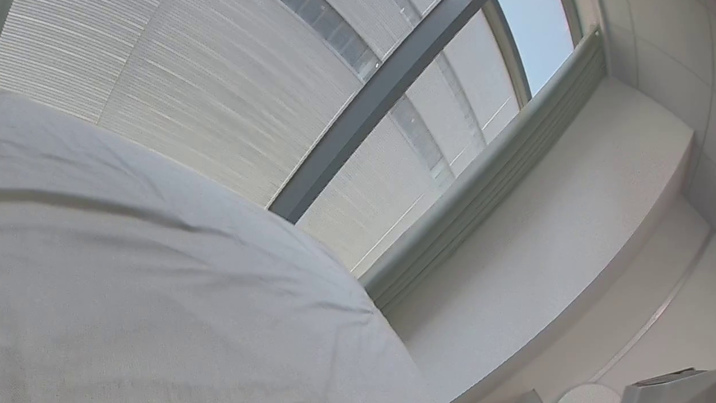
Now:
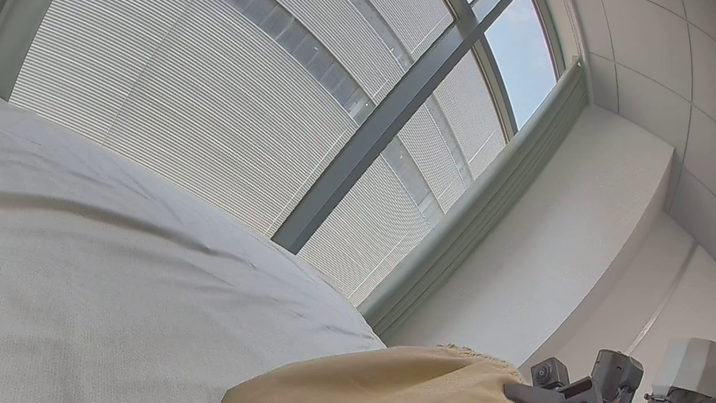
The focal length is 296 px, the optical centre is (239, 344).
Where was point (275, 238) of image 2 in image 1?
[273, 206]
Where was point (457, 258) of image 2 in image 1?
[469, 227]
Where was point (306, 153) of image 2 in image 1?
[306, 116]
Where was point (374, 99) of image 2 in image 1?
[382, 57]
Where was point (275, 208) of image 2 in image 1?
[278, 172]
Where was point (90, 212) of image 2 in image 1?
[58, 198]
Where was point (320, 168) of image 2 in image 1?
[321, 131]
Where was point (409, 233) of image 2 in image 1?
[418, 199]
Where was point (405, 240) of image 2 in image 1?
[414, 207]
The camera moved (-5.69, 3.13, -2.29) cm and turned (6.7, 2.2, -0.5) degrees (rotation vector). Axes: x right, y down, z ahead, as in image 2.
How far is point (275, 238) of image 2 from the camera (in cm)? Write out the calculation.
In image 1: (273, 206)
Lens distortion: too large to triangulate
Depth by eye ≈ 147.9 cm
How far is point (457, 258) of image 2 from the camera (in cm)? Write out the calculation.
In image 1: (469, 227)
Lens distortion: too large to triangulate
Depth by eye ≈ 161.8 cm
